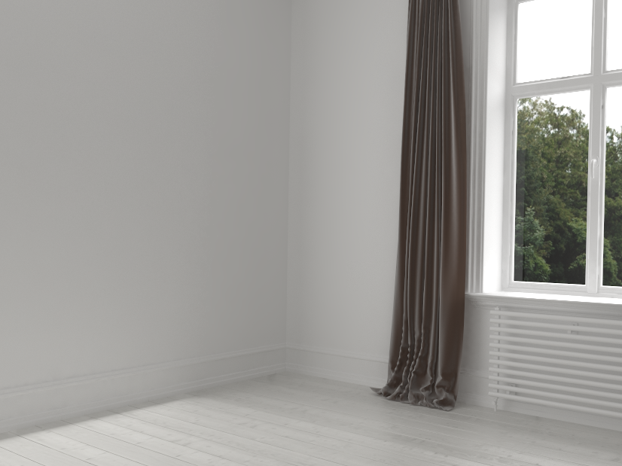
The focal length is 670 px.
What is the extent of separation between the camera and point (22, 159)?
3.38 meters

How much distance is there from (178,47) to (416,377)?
253 centimetres

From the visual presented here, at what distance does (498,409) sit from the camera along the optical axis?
12.9 ft

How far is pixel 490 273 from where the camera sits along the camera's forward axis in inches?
164

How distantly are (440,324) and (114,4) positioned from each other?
266cm

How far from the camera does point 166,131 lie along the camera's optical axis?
410 cm

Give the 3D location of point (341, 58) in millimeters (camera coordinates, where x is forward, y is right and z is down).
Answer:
(4737, 214, -1228)

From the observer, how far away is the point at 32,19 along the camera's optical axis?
11.2 feet

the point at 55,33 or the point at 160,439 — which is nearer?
the point at 160,439

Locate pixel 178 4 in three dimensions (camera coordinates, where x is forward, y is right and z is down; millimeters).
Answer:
(4177, -825, -1420)

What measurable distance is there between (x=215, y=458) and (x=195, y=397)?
1179 millimetres

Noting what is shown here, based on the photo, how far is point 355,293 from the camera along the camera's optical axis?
462cm

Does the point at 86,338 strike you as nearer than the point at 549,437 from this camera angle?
No

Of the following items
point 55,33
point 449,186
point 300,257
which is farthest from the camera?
point 300,257

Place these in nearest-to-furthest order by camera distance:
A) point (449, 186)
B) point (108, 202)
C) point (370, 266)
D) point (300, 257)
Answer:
point (108, 202) < point (449, 186) < point (370, 266) < point (300, 257)

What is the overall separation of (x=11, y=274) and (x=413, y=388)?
7.82 feet

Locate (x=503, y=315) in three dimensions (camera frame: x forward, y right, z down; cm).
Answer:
(385, 111, 47)

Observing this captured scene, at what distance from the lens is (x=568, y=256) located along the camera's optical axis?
13.4 ft

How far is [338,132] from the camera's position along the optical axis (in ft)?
15.6

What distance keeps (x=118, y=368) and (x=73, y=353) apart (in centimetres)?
32

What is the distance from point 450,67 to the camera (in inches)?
162

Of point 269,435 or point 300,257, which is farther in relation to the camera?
point 300,257

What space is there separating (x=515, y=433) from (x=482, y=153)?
65.2 inches
